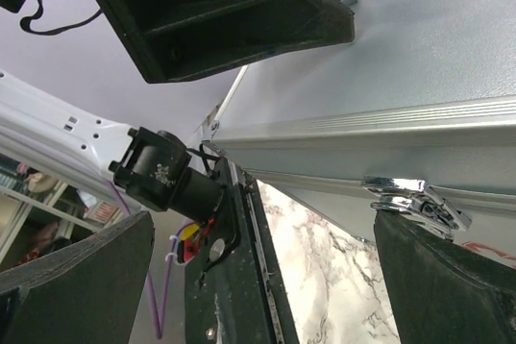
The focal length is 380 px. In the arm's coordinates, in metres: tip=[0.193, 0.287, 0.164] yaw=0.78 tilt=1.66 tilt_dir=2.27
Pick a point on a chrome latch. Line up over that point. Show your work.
Chrome latch: at (413, 199)
Going straight down, the gripper lands at: (262, 218)
Offset right in the image ≈ 0.050 m
Offset up in the image ≈ -0.005 m (measured parallel to the ground, though from here the point appears above the landing spot)
Image right, in the arm's axes = (cos(yaw), sin(yaw)) = (cos(0.78), sin(0.78)) = (0.711, 0.703)
Image up, in the arm's axes = (-sin(yaw), cos(yaw)) = (-0.703, 0.711)
Move = offset right * image right + offset up * image up = 0.050 * (0.711, 0.703) + (-0.005) * (-0.703, 0.711) = (0.039, 0.032) m
New position = tip + move = (0.193, 0.287) + (0.039, 0.032) = (0.232, 0.319) m
Length of the move = sqrt(0.039^2 + 0.032^2) = 0.050 m
Lined up before moving (within 0.02 m)? 0.050 >= 0.02, so no
